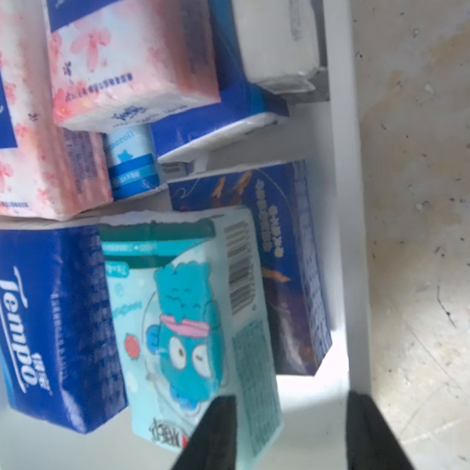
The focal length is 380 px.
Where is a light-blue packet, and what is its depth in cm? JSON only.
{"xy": [188, 328], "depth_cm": 11.3}
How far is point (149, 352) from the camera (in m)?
0.122
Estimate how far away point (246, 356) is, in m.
0.117
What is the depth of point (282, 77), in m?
0.104
